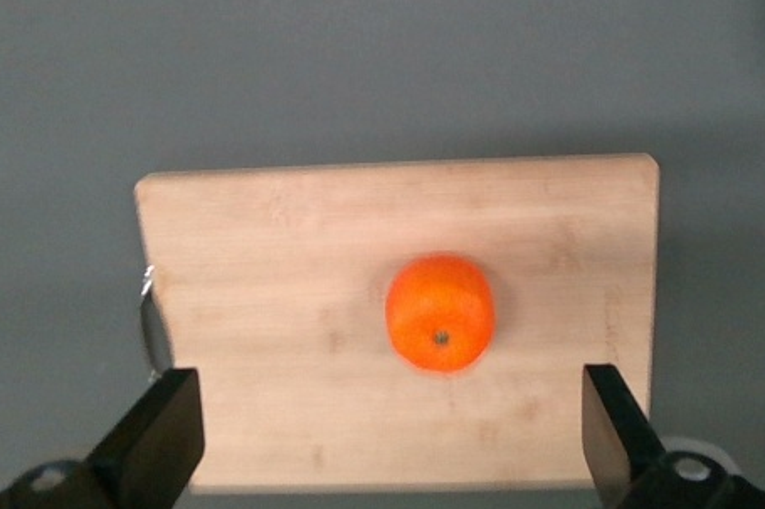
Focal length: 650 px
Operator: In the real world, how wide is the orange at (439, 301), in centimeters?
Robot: 6.3 cm.
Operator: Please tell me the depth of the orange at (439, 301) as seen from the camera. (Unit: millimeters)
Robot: 373 mm.
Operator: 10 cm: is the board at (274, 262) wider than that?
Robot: Yep.
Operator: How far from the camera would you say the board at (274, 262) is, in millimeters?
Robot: 427 mm.
